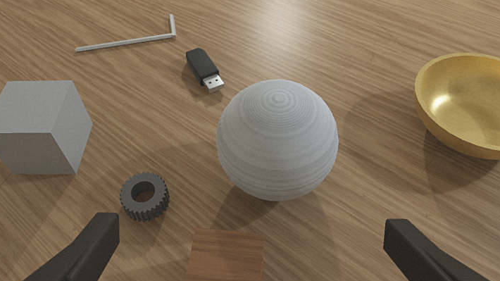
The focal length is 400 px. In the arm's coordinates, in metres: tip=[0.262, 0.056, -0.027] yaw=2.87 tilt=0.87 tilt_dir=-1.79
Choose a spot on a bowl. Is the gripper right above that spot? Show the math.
Bowl: at (474, 104)
Going straight down, the gripper lands at: (252, 274)
Error right in the picture ~ 0.152 m
Error up in the picture ~ 0.122 m
Picture right, in the arm's axes = (cos(yaw), sin(yaw)) = (cos(2.87), sin(2.87)) = (-0.963, 0.268)
Picture up, in the arm's axes = (-sin(yaw), cos(yaw)) = (-0.268, -0.963)
Move = error right * picture right + error up * picture up = 0.152 * (-0.963, 0.268) + 0.122 * (-0.268, -0.963) = (-0.179, -0.077) m
Target = tip + move = (0.262, 0.056) + (-0.179, -0.077) = (0.083, -0.021) m
Length of the move = sqrt((-0.179)**2 + (-0.077)**2) = 0.195 m
Lined up (within 0.02 m)? 0.195 >= 0.02, so no
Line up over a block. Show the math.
Block: at (225, 261)
Going straight down, the gripper lands at: (252, 274)
Error right in the picture ~ -0.012 m
Error up in the picture ~ 0.006 m
Picture right, in the arm's axes = (cos(yaw), sin(yaw)) = (cos(2.87), sin(2.87)) = (-0.963, 0.268)
Picture up, in the arm's axes = (-sin(yaw), cos(yaw)) = (-0.268, -0.963)
Move = error right * picture right + error up * picture up = -0.012 * (-0.963, 0.268) + 0.006 * (-0.268, -0.963) = (0.010, -0.009) m
Target = tip + move = (0.262, 0.056) + (0.010, -0.009) = (0.272, 0.047) m
Length of the move = sqrt(0.010**2 + (-0.009)**2) = 0.013 m
Lined up to begin with (within 0.02 m)? 0.013 < 0.02, so yes
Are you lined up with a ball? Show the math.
Ball: at (277, 140)
Going straight down, the gripper lands at: (252, 274)
Error right in the picture ~ 0.013 m
Error up in the picture ~ 0.053 m
Picture right, in the arm's axes = (cos(yaw), sin(yaw)) = (cos(2.87), sin(2.87)) = (-0.963, 0.268)
Picture up, in the arm's axes = (-sin(yaw), cos(yaw)) = (-0.268, -0.963)
Move = error right * picture right + error up * picture up = 0.013 * (-0.963, 0.268) + 0.053 * (-0.268, -0.963) = (-0.027, -0.048) m
Target = tip + move = (0.262, 0.056) + (-0.027, -0.048) = (0.235, 0.008) m
Length of the move = sqrt((-0.027)**2 + (-0.048)**2) = 0.055 m
Lined up (within 0.02 m)? 0.055 >= 0.02, so no
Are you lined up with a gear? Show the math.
Gear: at (138, 189)
Going straight down, the gripper lands at: (252, 274)
Error right in the picture ~ -0.067 m
Error up in the picture ~ 0.060 m
Picture right, in the arm's axes = (cos(yaw), sin(yaw)) = (cos(2.87), sin(2.87)) = (-0.963, 0.268)
Picture up, in the arm's axes = (-sin(yaw), cos(yaw)) = (-0.268, -0.963)
Move = error right * picture right + error up * picture up = -0.067 * (-0.963, 0.268) + 0.060 * (-0.268, -0.963) = (0.048, -0.076) m
Target = tip + move = (0.262, 0.056) + (0.048, -0.076) = (0.310, -0.020) m
Length of the move = sqrt(0.048**2 + (-0.076)**2) = 0.090 m
Lined up (within 0.02 m)? 0.090 >= 0.02, so no
